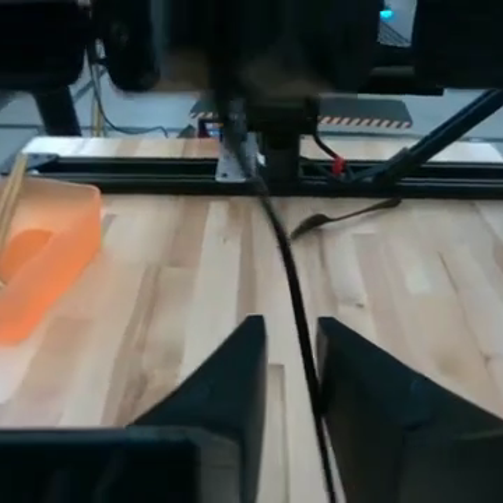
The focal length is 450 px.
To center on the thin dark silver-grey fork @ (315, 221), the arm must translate right.
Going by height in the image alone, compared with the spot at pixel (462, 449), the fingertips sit higher.
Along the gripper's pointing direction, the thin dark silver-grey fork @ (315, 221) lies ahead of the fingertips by 0.43 m.
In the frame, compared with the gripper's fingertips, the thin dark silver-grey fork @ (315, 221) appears higher.
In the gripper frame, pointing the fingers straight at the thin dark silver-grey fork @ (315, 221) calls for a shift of 0.07 m to the right and 0.09 m down.
